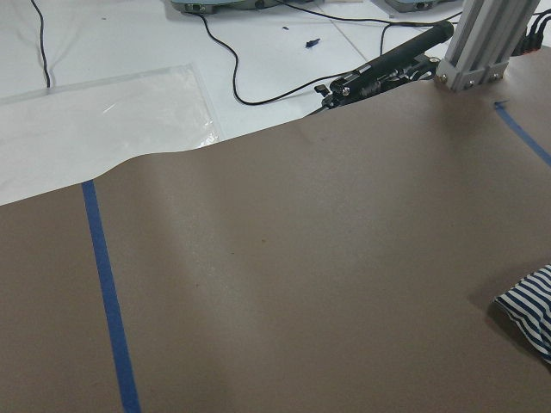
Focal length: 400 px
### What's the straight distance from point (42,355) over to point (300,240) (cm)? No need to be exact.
About 20 cm

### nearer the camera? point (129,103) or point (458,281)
Point (458,281)

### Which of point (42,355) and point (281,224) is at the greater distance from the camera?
Point (281,224)

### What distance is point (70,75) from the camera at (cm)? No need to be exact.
About 60 cm

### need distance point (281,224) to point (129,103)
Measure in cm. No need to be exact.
About 36 cm

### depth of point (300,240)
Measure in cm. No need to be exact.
About 32 cm

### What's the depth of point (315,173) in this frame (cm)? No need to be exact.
About 36 cm

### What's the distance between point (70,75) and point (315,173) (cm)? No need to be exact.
About 45 cm

